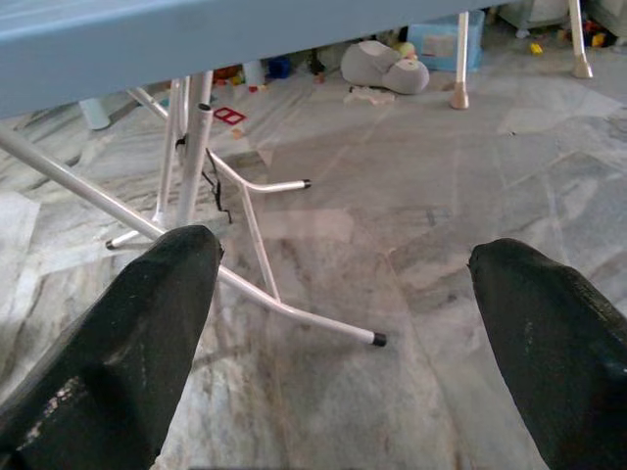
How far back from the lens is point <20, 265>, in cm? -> 111.3
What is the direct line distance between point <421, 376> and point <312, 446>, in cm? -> 25.4
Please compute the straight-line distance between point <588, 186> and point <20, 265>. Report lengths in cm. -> 161.4
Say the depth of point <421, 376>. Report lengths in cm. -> 79.9
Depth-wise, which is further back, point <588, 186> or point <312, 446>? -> point <588, 186>
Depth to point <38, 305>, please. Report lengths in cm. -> 101.1
